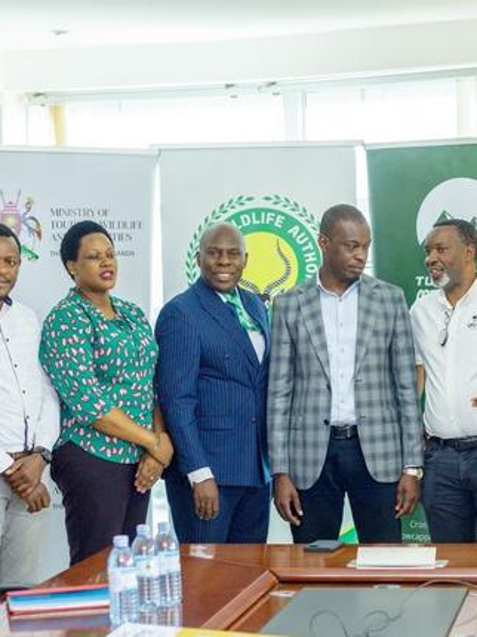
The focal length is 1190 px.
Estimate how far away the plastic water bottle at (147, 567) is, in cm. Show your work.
Opposite edges: (141, 524), (150, 623)
True size ≈ 22.4 cm
Size in pixels = √((150 - 141)² + (623 - 524)²) = 99 px
Distance = focal length · true size / size in pixels = 1190 · 22.4 / 99 = 269.3 cm
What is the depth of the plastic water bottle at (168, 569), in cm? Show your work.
Opposite edges: (164, 521), (173, 607)
True size ≈ 19.8 cm
Size in pixels = √((173 - 164)² + (607 - 521)²) = 86 px
Distance = focal length · true size / size in pixels = 1190 · 19.8 / 86 = 274.0 cm
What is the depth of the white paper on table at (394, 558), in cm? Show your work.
Opposite edges: (354, 560), (447, 560)
True size ≈ 24.9 cm
Size in pixels = 447 - 354 = 93 px
Distance = focal length · true size / size in pixels = 1190 · 24.9 / 93 = 318.6 cm
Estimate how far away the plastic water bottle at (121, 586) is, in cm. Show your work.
Opposite edges: (121, 534), (125, 624)
True size ≈ 19.5 cm
Size in pixels = √((125 - 121)² + (624 - 534)²) = 90 px
Distance = focal length · true size / size in pixels = 1190 · 19.5 / 90 = 257.8 cm
